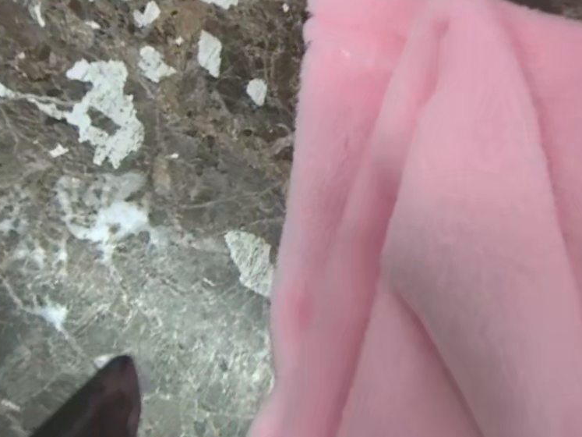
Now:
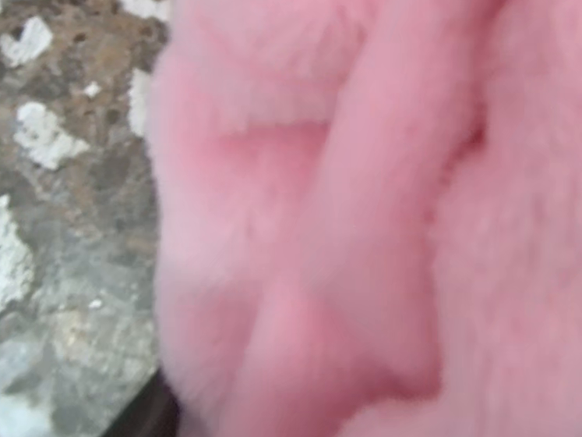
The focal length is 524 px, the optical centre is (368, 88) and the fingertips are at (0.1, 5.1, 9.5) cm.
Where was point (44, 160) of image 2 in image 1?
[152, 77]
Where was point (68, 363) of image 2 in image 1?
[160, 187]
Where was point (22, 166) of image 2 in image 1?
[140, 80]
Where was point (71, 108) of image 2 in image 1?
[168, 50]
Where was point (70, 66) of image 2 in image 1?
[168, 28]
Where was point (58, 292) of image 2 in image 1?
[155, 148]
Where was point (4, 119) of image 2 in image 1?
[133, 54]
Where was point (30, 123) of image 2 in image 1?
[146, 57]
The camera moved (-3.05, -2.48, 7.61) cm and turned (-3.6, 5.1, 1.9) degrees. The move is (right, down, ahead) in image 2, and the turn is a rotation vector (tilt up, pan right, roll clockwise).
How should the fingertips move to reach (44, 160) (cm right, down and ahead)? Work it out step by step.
Same point in image 1: (152, 77)
Lens distortion: small
With the camera's turn undone = (152, 77) rotated by (3.6, -5.1, -1.9) degrees = (94, 51)
Parallax in y = 51 - 160 = -109 px
Pixels from centre = 51 - 88 = -37 px
Depth = (focal length * move down - pixels from centre * move ahead) / parallax = (524 * (-2.48) - (-37) * 7.61) / (-109) = (-1299.52 - (-281.57)) / (-109) = -1017.95 / (-109) = 9.3 cm
Right of the camera = (x - centre x) * depth / focal length = (44 - 368) * 9.3 / 524 = -5.8 cm
Down from the camera = (y - centre y) * depth / focal length = (160 - 88) * 9.3 / 524 = 1.3 cm
Offset = (right, down, depth) - fingertips = (-5.8, 1.3, 9.3) - (0.1, 5.1, 9.5) = (-5.9, -3.8, -0.2) cm
Would the fingertips close on that exact spot? no
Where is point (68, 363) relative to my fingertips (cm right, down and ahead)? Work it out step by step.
Same point in image 1: (160, 187)
Lens distortion: small
With the camera's turn undone = (160, 187) rotated by (3.6, -5.1, -1.9) degrees = (109, 164)
Parallax in y = 164 - 363 = -199 px
Pixels from centre = 164 - 88 = 76 px
Depth = (focal length * move down - pixels from centre * move ahead) / parallax = (524 * (-2.48) - 76 * 7.61) / (-199) = (-1299.52 - 578.36) / (-199) = -1877.88 / (-199) = 9.4 cm
Right of the camera ≈ -5.4 cm
Down from the camera ≈ 4.6 cm
Offset = (right, down, depth) - fingertips = (-5.4, 4.6, 9.4) - (0.1, 5.1, 9.5) = (-5.5, -0.5, -0.1) cm
Would the fingertips close on that exact spot? no
